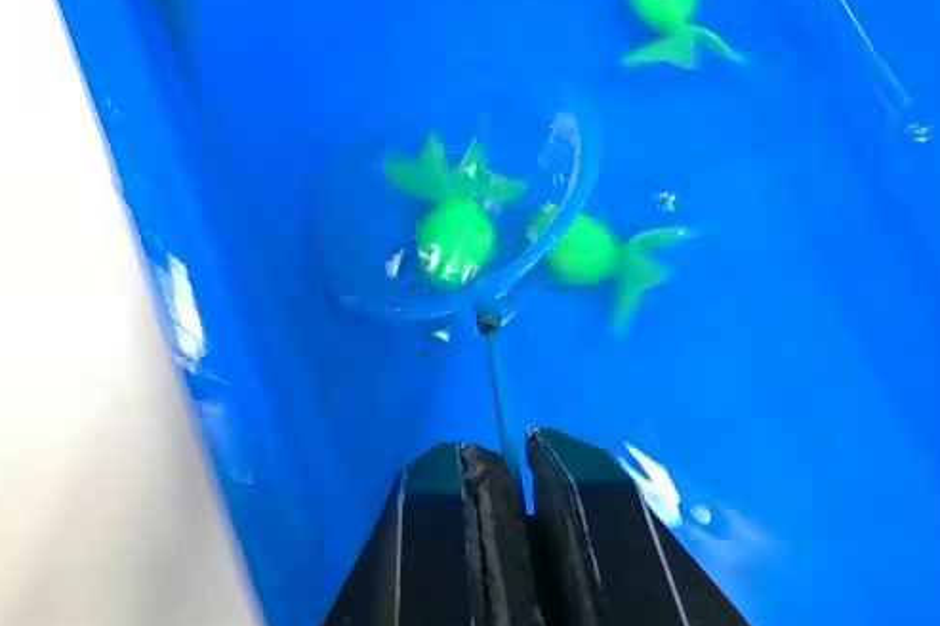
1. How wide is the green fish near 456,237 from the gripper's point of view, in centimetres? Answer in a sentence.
Width-wise, the green fish near 456,237 comes in at 2.0 centimetres.
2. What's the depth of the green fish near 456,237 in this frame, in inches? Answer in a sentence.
The depth of the green fish near 456,237 is 6.7 inches.
